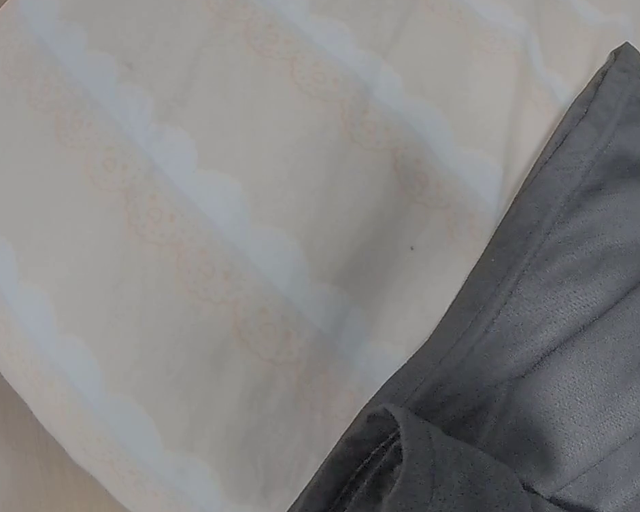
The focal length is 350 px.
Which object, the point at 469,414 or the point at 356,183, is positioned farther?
the point at 356,183

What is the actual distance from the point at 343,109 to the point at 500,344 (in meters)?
0.104

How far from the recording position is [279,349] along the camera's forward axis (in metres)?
0.119

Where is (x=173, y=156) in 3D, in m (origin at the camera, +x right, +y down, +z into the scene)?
(-0.054, -0.037, 0.135)

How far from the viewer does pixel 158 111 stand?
0.139m

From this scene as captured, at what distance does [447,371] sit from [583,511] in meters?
0.093

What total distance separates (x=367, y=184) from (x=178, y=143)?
71 mm

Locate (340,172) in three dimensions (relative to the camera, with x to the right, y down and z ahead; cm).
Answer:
(0.7, -3.0, 13.2)

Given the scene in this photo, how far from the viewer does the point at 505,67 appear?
14.4 cm

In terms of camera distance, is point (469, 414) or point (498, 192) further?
point (498, 192)

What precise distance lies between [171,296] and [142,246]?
0.021 metres

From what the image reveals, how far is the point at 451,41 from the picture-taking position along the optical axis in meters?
0.147

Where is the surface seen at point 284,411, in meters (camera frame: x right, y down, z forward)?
(-0.014, 0.051, 0.115)

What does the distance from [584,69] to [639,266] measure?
0.360ft

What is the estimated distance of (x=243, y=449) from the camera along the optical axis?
0.113 metres

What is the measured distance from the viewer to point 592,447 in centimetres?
9.5

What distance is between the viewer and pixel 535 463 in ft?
0.319

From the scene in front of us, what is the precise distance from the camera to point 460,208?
0.423 feet

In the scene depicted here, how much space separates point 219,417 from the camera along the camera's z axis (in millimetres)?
115

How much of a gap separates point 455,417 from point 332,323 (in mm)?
54
